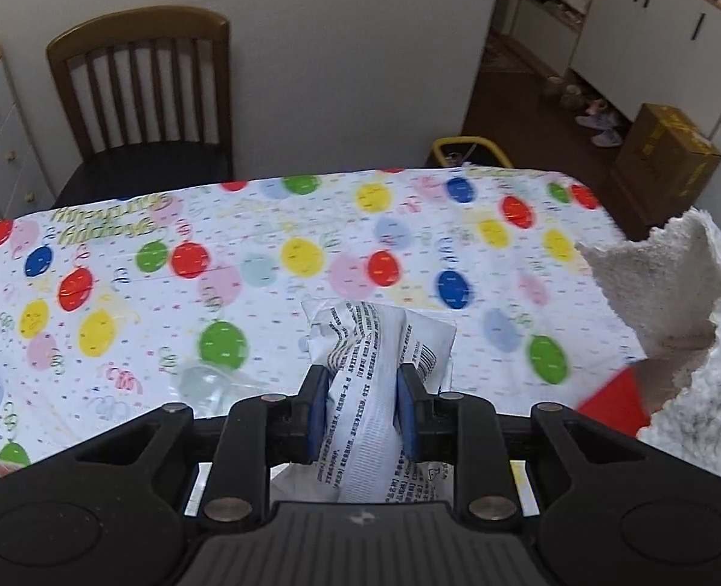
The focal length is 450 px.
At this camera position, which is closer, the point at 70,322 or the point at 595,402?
the point at 595,402

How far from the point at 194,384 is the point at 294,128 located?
0.979m

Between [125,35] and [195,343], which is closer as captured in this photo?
[195,343]

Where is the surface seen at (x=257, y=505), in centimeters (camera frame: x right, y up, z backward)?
(-1.6, -3.3, -6.3)

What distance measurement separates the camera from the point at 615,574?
43 mm

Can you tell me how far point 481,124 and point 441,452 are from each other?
2052 millimetres

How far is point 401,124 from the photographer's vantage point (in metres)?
1.271

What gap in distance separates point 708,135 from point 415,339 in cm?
204.8

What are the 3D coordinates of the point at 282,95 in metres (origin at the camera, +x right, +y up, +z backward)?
(-0.201, 0.508, -1.078)

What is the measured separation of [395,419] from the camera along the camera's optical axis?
13.4 cm

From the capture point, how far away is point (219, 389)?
0.352 meters

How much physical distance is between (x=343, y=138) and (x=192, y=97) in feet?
1.537

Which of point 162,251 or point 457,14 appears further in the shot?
point 457,14

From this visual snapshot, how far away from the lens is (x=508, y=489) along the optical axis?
0.216 ft

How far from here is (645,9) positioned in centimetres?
149.9

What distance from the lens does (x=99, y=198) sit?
0.884m

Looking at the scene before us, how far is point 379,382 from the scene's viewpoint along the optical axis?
0.461ft

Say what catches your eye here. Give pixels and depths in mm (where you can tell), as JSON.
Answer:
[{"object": "balloon tablecloth", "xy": [124, 289], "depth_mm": 392}, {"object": "white printed soft pouch", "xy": [375, 343], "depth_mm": 153}, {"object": "clear plastic bag", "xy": [209, 385]}, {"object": "wooden chair", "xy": [148, 101], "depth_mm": 945}, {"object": "cloth", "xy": [692, 325]}]
